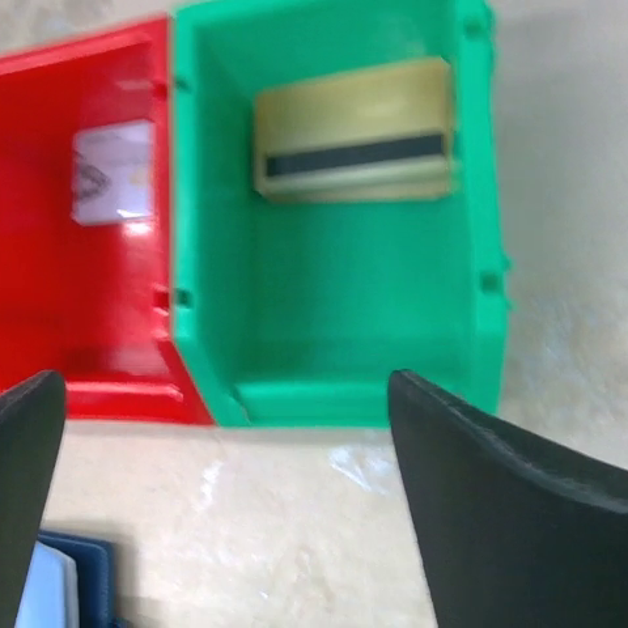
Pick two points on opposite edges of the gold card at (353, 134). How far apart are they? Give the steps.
Real span ≈ 6.1 cm
Endpoints: (352, 71), (355, 202)
Span in pixels = √((355 - 352)² + (202 - 71)²) = 131 px
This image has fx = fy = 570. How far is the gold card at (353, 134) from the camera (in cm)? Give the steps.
Distance = focal length × real span / span in pixels = 570 × 6.1 / 131 = 26.5 cm
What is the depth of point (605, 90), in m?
0.248
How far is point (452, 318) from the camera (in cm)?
26.3
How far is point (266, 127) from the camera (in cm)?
28.3
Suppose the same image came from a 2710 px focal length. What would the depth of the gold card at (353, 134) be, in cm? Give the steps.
Distance = focal length × real span / span in pixels = 2710 × 6.1 / 131 = 126.2 cm
